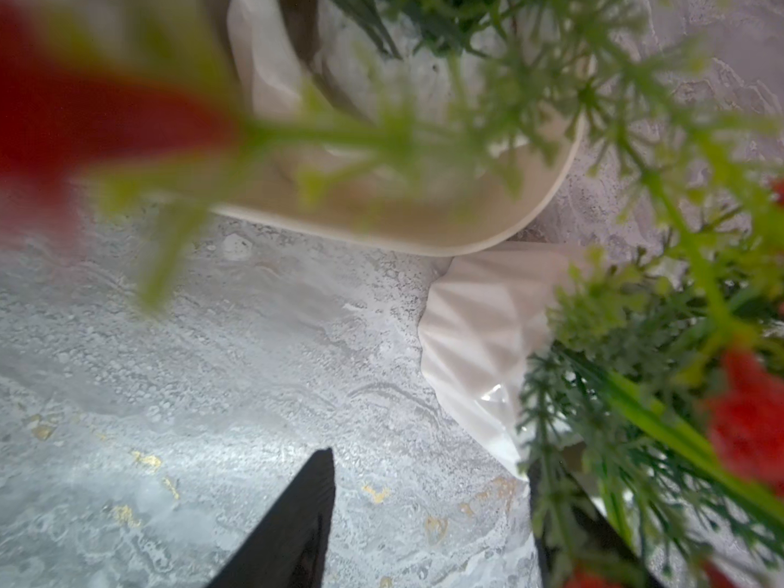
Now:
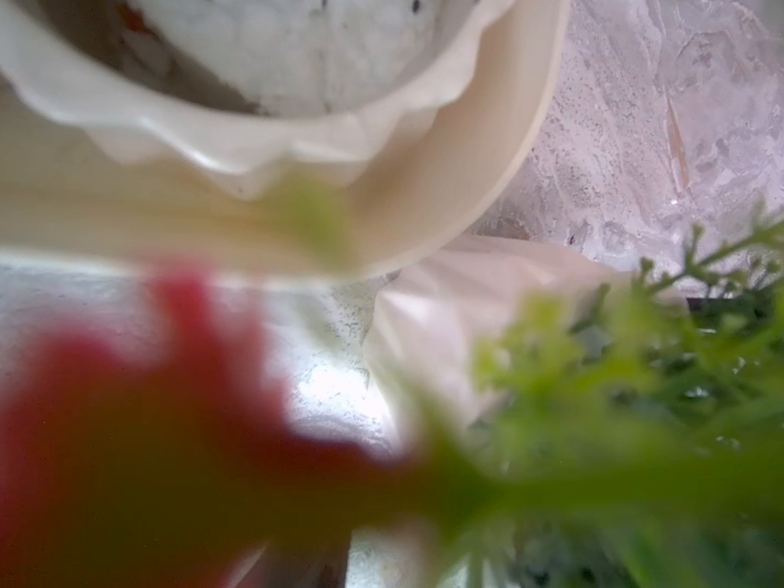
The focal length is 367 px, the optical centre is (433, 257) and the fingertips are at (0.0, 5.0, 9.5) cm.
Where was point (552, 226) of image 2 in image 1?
[566, 237]
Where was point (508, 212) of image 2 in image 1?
[532, 225]
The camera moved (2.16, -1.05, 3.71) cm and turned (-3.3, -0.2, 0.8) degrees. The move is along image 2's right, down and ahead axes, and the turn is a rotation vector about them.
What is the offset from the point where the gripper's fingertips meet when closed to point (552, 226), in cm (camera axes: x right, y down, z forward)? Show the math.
Same point in image 1: (566, 237)
Lens distortion: small
With the camera's turn undone = (566, 237) rotated by (3.3, 0.2, -0.8) degrees = (568, 214)
Parallax in x = 568 − 552 = 16 px
Pixels from centre = 568 − 433 = 135 px
Depth = (focal length × move right − pixels from centre × move ahead) ÷ parallax = (367 × 2.16 − 135 × 3.71) ÷ 16 = (792.72 − 500.85) ÷ 16 = 291.87 ÷ 16 = 18.2 cm
Right of the camera = (x − centre x) × depth ÷ focal length = (552 − 433) × 18.2 ÷ 367 = 5.9 cm
Down from the camera = (y − centre y) × depth ÷ focal length = (226 − 257) × 18.2 ÷ 367 = -1.5 cm
Offset = (right, down, depth) − fingertips = (5.9, -1.5, 18.2) − (0.0, 5.0, 9.5) = (5.9, -6.5, 8.7) cm
Would the fingertips close on that exact spot? no
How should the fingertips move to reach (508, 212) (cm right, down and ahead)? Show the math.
Same point in image 1: (532, 225)
Lens distortion: small
With the camera's turn undone = (532, 225) rotated by (3.3, 0.2, -0.8) degrees = (533, 202)
Parallax in x = 533 − 508 = 25 px
Pixels from centre = 533 − 433 = 100 px
Depth = (focal length × move right − pixels from centre × move ahead) ÷ parallax = (367 × 2.16 − 100 × 3.71) ÷ 25 = (792.72 − 371) ÷ 25 = 421.72 ÷ 25 = 16.9 cm
Right of the camera = (x − centre x) × depth ÷ focal length = (508 − 433) × 16.9 ÷ 367 = 3.5 cm
Down from the camera = (y − centre y) × depth ÷ focal length = (212 − 257) × 16.9 ÷ 367 = -2.1 cm
Offset = (right, down, depth) − fingertips = (3.5, -2.1, 16.9) − (0.0, 5.0, 9.5) = (3.5, -7.1, 7.4) cm
Would the fingertips close on that exact spot? no
